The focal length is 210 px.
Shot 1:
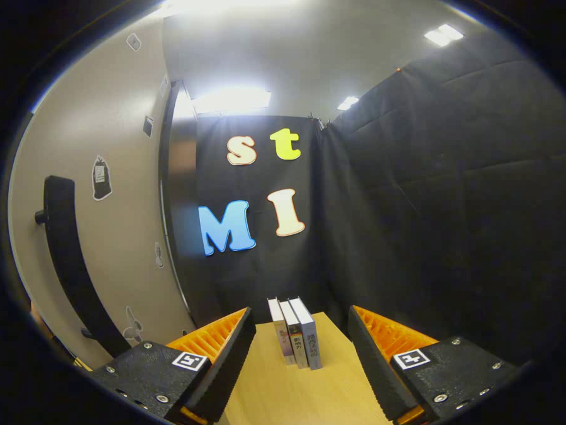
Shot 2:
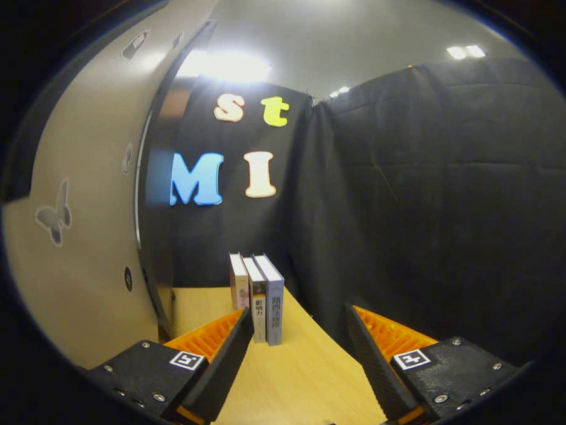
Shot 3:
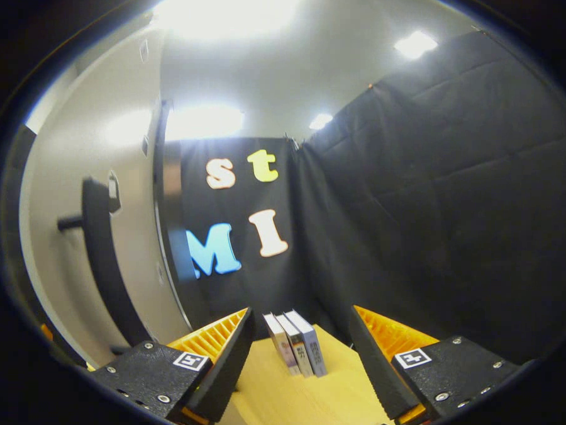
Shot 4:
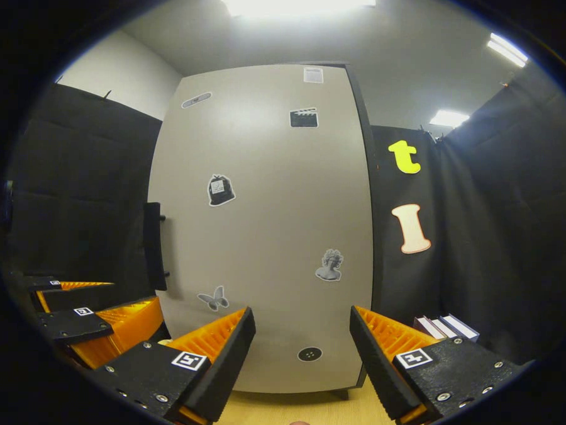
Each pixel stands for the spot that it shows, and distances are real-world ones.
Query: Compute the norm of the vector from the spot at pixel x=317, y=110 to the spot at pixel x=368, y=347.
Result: 36.8 cm
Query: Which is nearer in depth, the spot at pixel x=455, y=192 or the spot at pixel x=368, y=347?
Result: the spot at pixel x=368, y=347
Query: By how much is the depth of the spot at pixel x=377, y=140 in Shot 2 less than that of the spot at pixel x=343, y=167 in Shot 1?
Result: 40.1 cm
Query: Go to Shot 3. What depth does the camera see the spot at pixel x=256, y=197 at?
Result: 138.0 cm
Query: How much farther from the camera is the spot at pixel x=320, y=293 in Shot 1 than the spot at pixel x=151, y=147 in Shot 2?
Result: 90.3 cm
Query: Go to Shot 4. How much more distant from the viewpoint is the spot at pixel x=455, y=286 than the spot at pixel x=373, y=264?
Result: 45.9 cm
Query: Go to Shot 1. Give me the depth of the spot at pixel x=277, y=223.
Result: 122.7 cm
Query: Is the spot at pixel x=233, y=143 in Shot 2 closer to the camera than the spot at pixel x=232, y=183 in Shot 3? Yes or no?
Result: yes
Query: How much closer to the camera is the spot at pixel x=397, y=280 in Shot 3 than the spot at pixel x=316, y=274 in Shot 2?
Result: 26.6 cm
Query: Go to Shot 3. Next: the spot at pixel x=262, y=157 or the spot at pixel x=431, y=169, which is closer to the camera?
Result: the spot at pixel x=431, y=169
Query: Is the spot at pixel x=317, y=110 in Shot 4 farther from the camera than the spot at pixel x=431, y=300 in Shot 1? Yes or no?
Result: no
